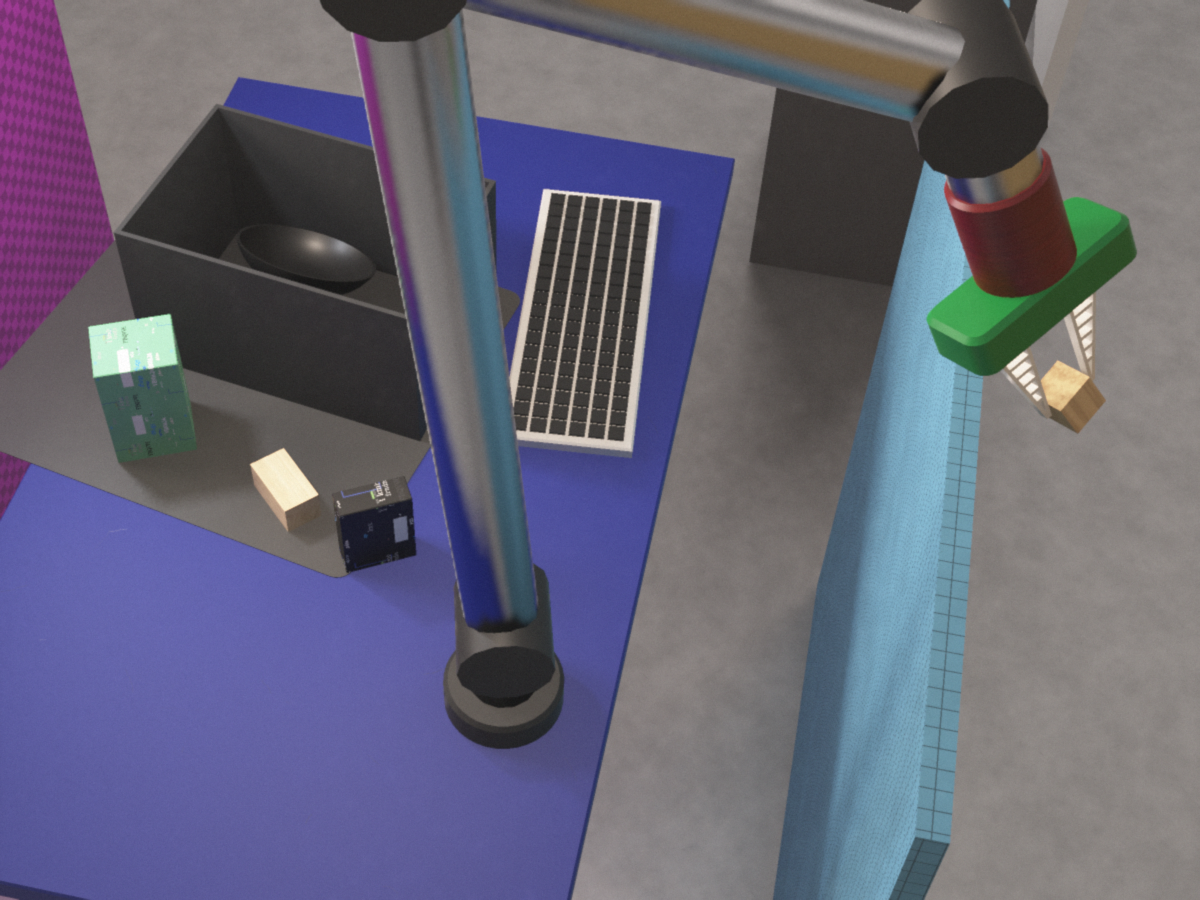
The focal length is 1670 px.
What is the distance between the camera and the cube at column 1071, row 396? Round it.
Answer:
Around 116 cm
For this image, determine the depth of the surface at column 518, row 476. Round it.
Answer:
Around 119 cm
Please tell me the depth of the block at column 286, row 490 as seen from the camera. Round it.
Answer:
Around 153 cm
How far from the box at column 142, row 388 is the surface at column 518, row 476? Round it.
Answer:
Around 49 cm
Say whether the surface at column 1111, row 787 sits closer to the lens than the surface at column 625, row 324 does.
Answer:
No
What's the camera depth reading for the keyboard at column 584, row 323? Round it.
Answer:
Around 171 cm
